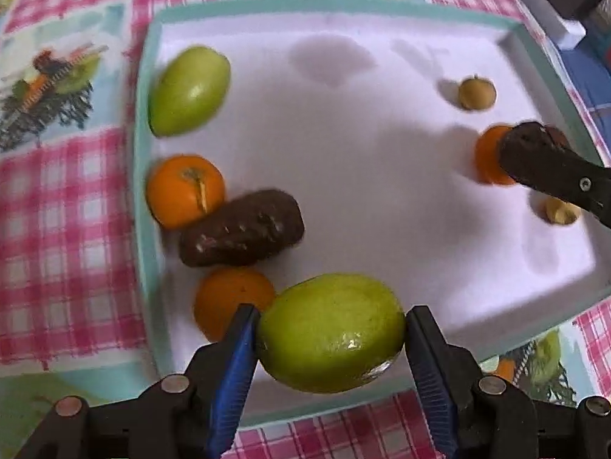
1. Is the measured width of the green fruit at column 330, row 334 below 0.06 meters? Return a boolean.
true
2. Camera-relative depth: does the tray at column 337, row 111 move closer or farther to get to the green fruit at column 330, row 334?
closer
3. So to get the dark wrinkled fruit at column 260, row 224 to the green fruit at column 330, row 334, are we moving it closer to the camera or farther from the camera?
closer
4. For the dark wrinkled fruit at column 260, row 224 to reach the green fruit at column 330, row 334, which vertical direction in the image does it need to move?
down
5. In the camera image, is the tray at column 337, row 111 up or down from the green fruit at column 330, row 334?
up
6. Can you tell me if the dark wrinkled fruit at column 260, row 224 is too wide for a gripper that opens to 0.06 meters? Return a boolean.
false
